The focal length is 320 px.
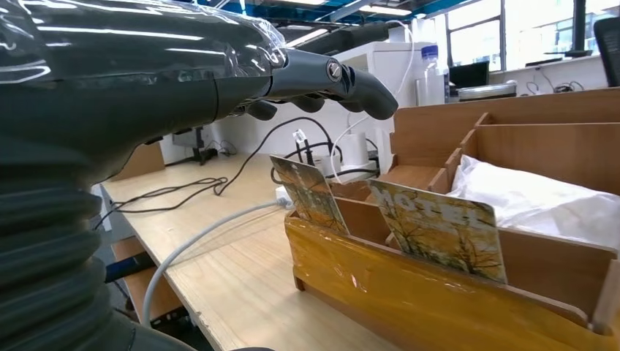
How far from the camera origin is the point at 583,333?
114 millimetres
